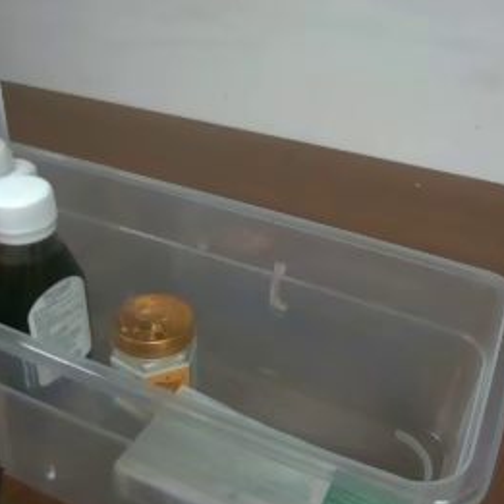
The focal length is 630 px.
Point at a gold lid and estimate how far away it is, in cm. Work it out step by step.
Position in the image: (153, 335)
Opposite edges: (116, 326), (194, 326)
Span in pixels = 194 − 116 = 78 px
Real span ≈ 3.8 cm
Distance from the camera = focal length × real span ÷ span in pixels = 630 × 3.8 ÷ 78 = 30.7 cm
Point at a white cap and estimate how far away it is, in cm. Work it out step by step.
Position in the image: (20, 201)
Opposite edges: (20, 176), (20, 244)
Span in pixels = 244 − 176 = 68 px
Real span ≈ 3.1 cm
Distance from the camera = focal length × real span ÷ span in pixels = 630 × 3.1 ÷ 68 = 28.7 cm
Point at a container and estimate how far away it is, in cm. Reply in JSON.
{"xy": [358, 342], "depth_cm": 30.9}
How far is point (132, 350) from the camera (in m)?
0.30
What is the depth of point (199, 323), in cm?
36.2
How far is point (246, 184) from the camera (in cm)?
57.0
